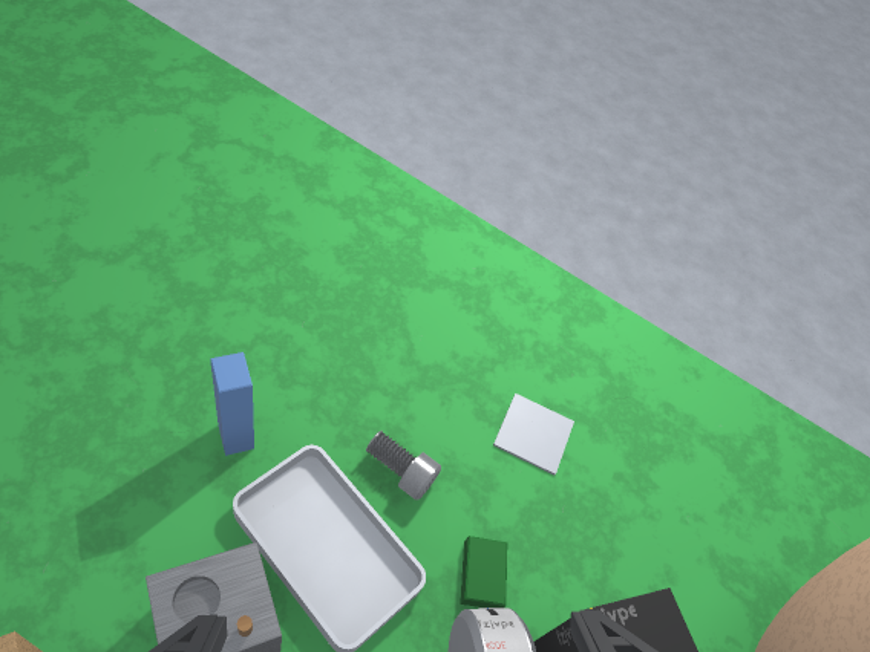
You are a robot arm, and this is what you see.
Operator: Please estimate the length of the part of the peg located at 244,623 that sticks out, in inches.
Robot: 0.6
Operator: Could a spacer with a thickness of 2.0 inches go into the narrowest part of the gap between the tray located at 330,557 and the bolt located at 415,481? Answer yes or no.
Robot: no
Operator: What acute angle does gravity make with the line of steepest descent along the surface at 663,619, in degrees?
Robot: 90
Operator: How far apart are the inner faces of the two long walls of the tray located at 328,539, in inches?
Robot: 2.7
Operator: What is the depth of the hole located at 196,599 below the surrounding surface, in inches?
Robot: 0.3
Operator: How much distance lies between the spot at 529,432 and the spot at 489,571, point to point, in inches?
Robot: 4.9
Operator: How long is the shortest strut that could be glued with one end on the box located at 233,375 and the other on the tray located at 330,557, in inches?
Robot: 1.0
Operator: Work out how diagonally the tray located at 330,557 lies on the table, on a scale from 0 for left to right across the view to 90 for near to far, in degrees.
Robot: 47
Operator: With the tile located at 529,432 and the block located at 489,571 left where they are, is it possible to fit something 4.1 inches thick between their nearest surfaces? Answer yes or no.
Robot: no
